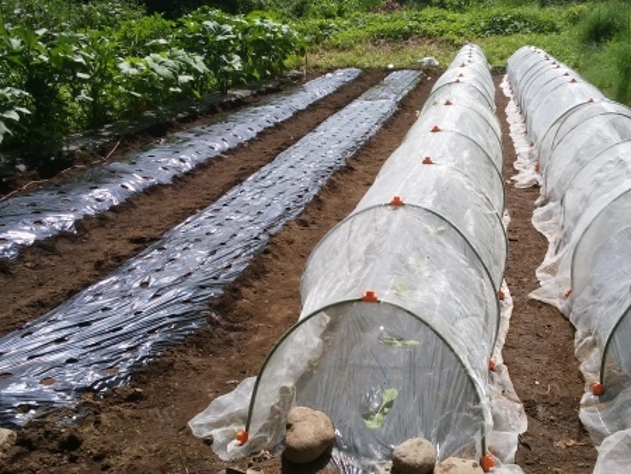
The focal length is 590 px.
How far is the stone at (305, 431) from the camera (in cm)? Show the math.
Endpoints: (304, 406), (304, 464)
Real span ~ 29.0 cm
Span in pixels = 464 - 406 = 58 px
Distance from the camera = focal length * real span / span in pixels = 590 * 29.0 / 58 = 295.0 cm
